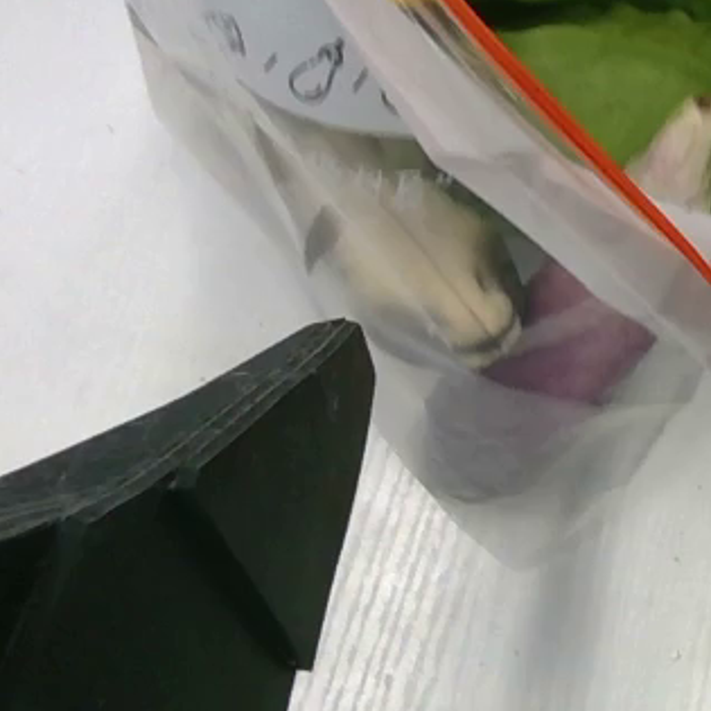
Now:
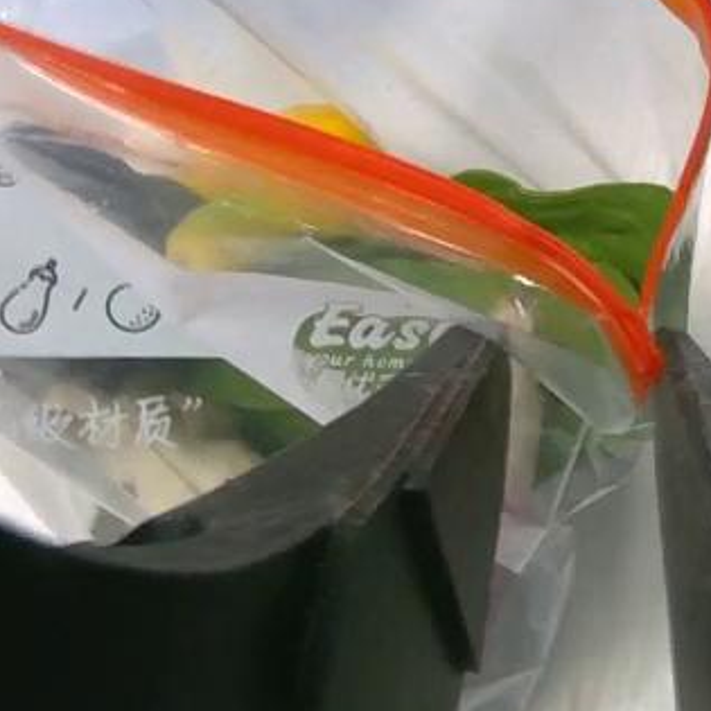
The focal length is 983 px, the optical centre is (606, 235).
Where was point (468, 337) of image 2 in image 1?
moved
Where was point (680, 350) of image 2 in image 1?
on the gripper
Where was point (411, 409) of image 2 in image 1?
on the gripper
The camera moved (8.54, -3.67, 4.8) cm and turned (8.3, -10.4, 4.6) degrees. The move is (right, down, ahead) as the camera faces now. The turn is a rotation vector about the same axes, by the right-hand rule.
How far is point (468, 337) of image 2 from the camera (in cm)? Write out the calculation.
Same point in image 1: it moved, so can't triangulate
Estimated depth ≈ 13.9 cm
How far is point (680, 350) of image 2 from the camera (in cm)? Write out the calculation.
Same point in image 1: it moves with the camera, so can't triangulate
Estimated depth ≈ 13.1 cm
